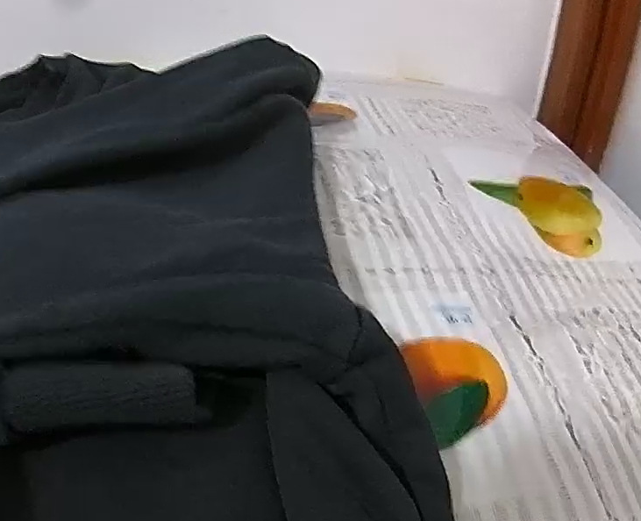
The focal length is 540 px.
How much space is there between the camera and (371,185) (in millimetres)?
285

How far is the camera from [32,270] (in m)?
0.164

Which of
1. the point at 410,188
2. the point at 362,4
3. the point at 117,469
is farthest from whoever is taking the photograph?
the point at 362,4

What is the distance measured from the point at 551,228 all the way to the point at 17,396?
255 millimetres

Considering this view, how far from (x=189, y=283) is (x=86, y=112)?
0.172m

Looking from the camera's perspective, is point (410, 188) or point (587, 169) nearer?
point (410, 188)

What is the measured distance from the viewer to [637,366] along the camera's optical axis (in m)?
0.198

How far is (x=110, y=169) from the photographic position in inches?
9.15

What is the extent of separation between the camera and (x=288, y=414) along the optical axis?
0.478ft

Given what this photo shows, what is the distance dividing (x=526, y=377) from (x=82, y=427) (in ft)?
0.503

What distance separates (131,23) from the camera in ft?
1.314

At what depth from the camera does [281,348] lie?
0.157 meters

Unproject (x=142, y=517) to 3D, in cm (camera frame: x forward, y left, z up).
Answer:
(12.8, 4.8, -6.7)

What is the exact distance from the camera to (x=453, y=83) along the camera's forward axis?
478 millimetres

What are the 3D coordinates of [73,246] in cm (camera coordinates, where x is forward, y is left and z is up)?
(17.3, 8.3, 0.8)

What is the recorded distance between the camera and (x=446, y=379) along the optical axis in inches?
7.21

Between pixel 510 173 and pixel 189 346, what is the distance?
0.784 ft

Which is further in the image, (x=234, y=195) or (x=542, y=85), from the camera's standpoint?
(x=542, y=85)

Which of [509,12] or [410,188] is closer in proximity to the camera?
[410,188]

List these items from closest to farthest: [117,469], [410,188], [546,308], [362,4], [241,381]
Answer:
1. [117,469]
2. [241,381]
3. [546,308]
4. [410,188]
5. [362,4]

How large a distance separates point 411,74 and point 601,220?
9.49 inches

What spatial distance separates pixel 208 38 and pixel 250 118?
19.0 centimetres

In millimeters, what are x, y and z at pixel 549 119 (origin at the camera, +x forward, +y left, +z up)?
(484, -218, 146)
